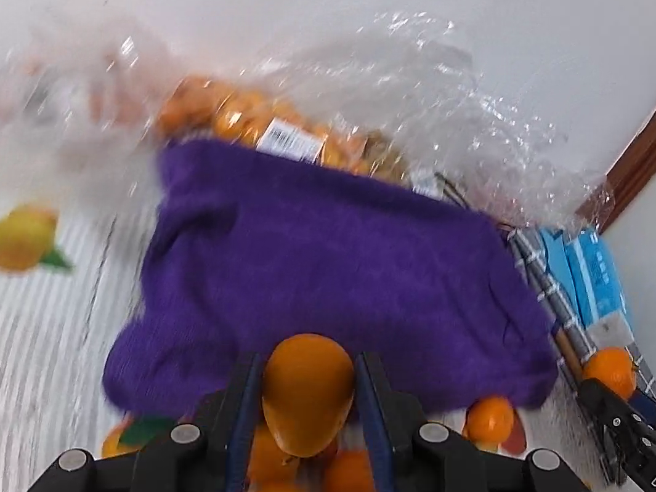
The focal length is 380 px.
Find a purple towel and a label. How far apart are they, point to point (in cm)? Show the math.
Purple towel: pixel (263, 248), depth ≈ 28.7 cm
Label: pixel (284, 140), depth ≈ 35.6 cm
Difference across the image ≈ 11.0 cm
Depth difference = 35.6 − 28.7 = 6.9 cm
Distance = √(difference across the image² + depth difference²) = √(11.0² + 6.9²) = 13.0 cm
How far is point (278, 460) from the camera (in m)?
0.174
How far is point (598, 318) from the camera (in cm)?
35.5
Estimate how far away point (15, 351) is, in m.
0.168
